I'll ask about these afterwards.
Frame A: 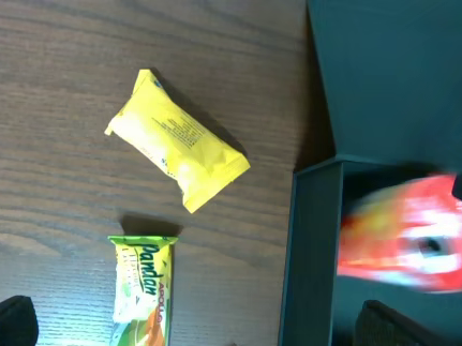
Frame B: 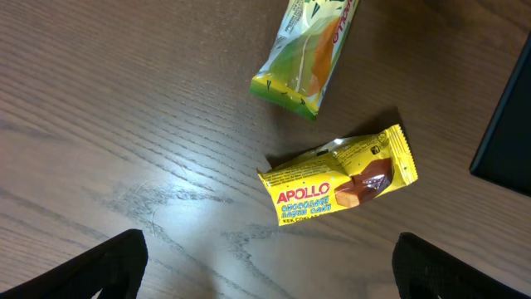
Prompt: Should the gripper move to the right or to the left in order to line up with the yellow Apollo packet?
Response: right

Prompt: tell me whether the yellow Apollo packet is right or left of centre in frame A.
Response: left

